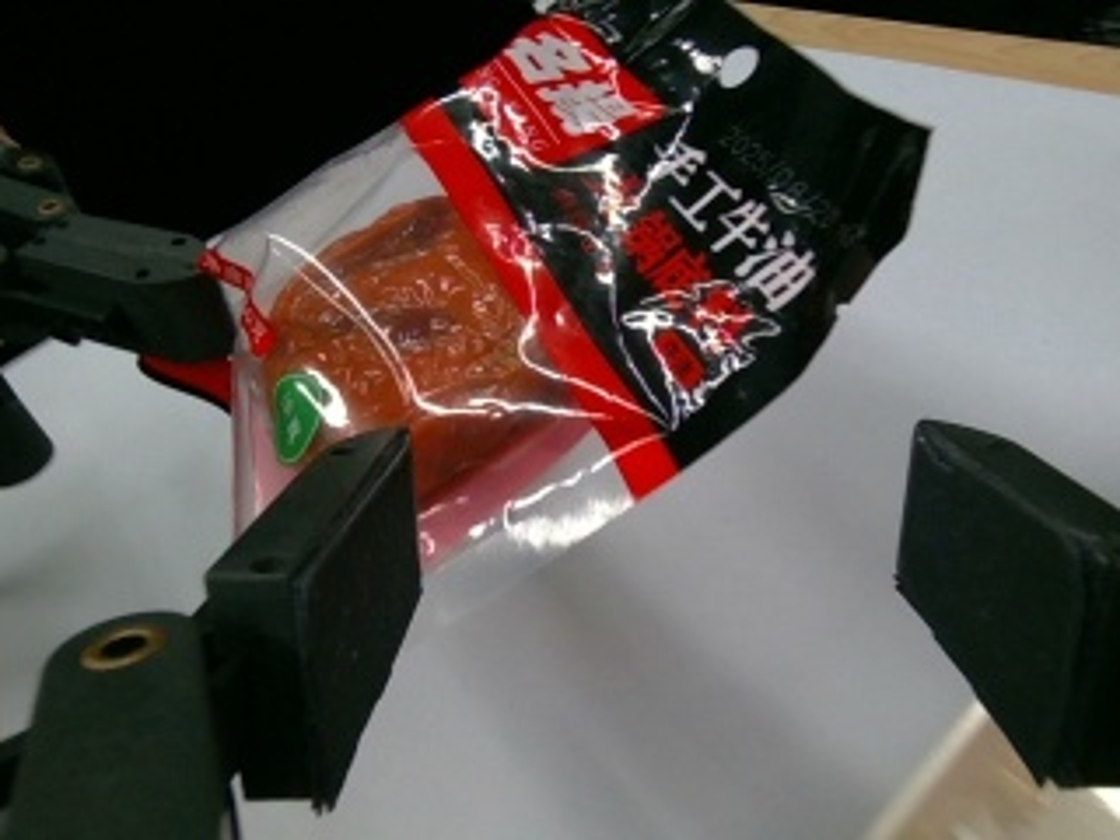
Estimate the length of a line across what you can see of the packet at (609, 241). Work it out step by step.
True size: about 13.4 cm
Opposite edges: (236, 506), (833, 84)
Size in pixels = sqrt((833 - 236)^2 + (506 - 84)^2) = 731 px
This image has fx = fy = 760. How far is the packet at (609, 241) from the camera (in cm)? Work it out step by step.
Distance = focal length * true size / size in pixels = 760 * 13.4 / 731 = 13.9 cm
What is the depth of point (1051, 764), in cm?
7.1
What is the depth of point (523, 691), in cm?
22.5
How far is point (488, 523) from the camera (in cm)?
13.1
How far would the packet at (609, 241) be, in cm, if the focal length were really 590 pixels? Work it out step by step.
Distance = focal length * true size / size in pixels = 590 * 13.4 / 731 = 10.8 cm
